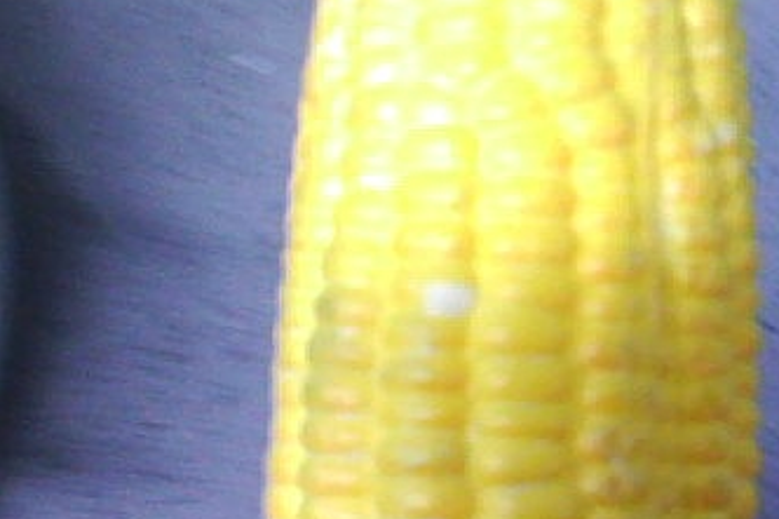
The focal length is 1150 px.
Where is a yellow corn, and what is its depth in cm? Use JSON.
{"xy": [512, 454], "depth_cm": 9.3}
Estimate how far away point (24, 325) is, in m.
0.322
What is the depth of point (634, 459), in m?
0.097
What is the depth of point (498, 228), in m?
0.095
